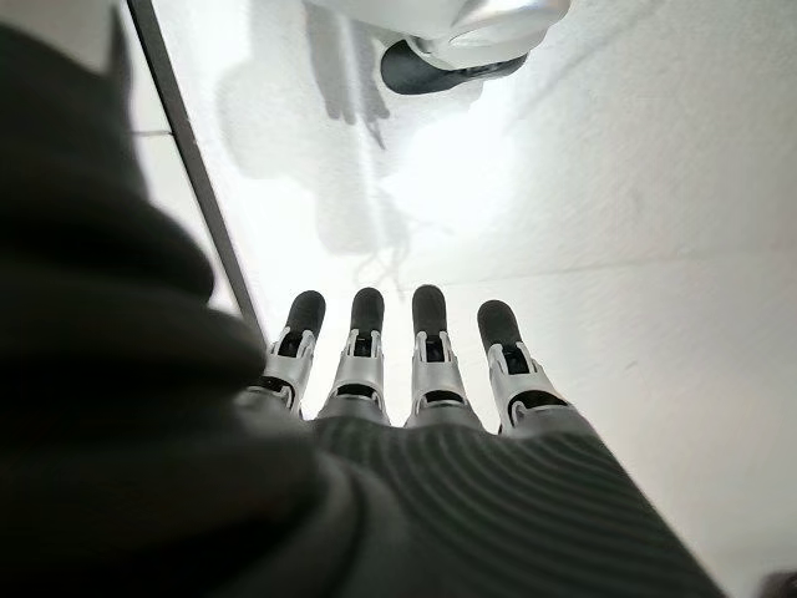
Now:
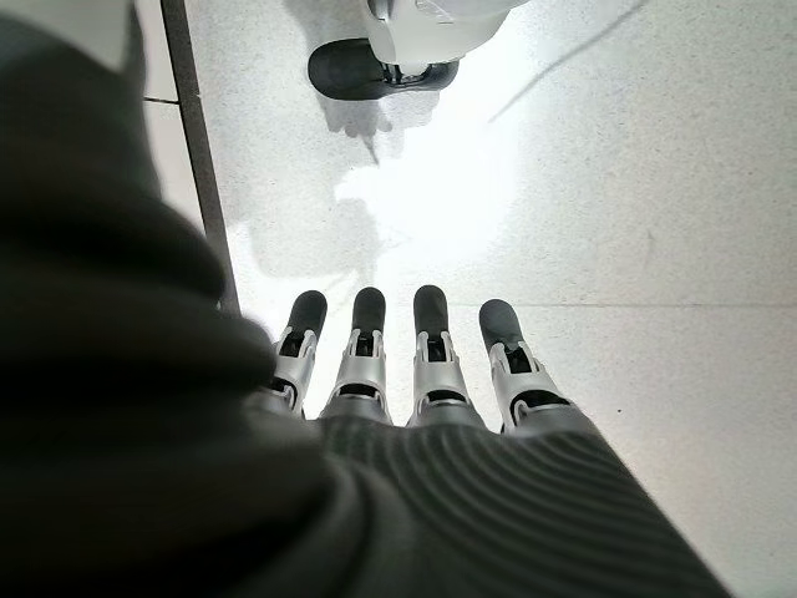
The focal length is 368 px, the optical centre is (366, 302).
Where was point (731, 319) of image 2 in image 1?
[731, 264]
